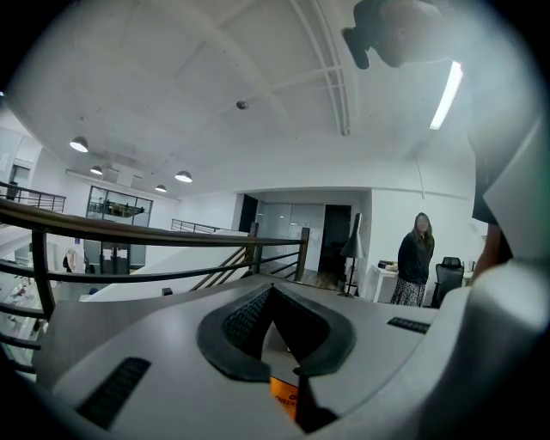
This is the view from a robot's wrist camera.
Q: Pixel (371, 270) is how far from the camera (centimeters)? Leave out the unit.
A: 195.7
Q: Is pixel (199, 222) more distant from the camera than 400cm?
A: yes
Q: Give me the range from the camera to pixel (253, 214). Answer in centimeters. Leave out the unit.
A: 515.6
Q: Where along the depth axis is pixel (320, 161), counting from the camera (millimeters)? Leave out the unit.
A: 2684
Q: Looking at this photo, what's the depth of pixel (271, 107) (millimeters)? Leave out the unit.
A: 2244
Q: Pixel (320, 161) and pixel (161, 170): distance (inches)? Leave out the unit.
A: 266.9
